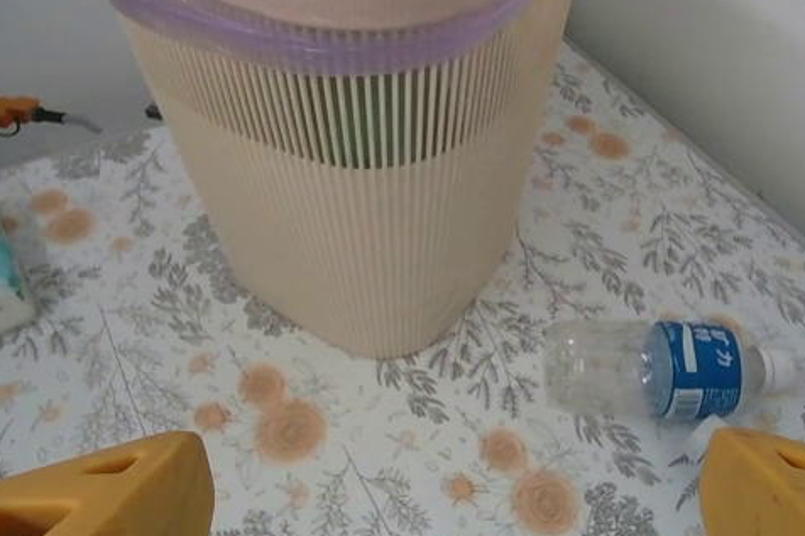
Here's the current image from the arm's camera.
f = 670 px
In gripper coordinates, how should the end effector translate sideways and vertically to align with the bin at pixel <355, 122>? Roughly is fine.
left by 46 mm, down by 24 mm
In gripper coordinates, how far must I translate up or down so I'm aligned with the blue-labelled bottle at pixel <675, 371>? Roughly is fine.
down by 199 mm
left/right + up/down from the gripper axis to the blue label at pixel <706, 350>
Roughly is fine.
right by 161 mm, down by 190 mm
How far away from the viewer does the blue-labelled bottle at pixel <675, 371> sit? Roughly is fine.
420 mm
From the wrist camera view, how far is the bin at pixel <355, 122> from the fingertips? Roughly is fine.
236 mm
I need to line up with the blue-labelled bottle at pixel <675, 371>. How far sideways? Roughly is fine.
right by 140 mm
